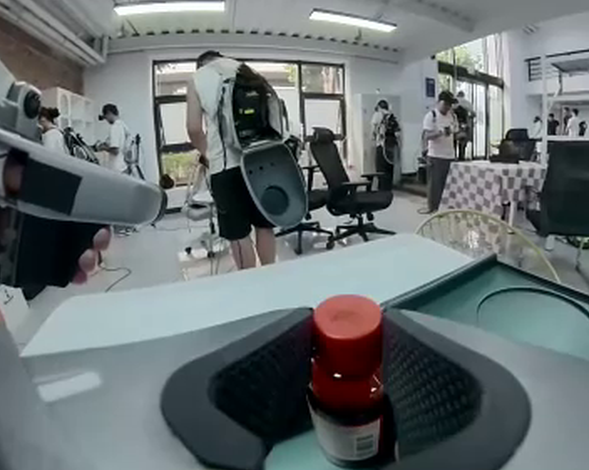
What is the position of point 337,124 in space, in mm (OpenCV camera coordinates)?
(781, -2145, 4560)

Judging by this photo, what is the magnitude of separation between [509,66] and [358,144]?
344.2 cm

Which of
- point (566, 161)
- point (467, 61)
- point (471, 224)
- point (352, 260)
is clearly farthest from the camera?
point (467, 61)

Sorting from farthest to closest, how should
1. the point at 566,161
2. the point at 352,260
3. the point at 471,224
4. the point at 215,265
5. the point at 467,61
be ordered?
1. the point at 467,61
2. the point at 215,265
3. the point at 471,224
4. the point at 566,161
5. the point at 352,260

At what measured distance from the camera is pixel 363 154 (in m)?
4.204

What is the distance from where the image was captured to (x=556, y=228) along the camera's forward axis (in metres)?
1.004

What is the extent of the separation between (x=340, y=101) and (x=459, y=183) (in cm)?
343.4

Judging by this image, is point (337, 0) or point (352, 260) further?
point (337, 0)

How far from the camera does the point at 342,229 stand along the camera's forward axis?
252.8cm

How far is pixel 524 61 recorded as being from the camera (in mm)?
2885

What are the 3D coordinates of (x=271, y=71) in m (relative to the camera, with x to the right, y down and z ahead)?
(-0.518, -2.916, 4.038)

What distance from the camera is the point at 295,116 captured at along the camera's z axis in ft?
14.482

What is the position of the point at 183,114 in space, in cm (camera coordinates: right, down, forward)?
(-206.4, -205.5, 416.3)

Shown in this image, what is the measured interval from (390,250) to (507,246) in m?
2.219

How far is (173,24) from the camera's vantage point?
2971mm

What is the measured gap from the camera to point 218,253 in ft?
8.624

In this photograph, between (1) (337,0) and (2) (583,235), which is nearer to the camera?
(2) (583,235)

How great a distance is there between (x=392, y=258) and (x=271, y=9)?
395.7 centimetres

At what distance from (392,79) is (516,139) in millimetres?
2754

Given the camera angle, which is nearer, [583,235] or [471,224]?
[583,235]

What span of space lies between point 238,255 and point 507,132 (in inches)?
142.26

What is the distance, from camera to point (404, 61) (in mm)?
3938

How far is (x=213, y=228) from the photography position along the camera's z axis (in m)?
2.704
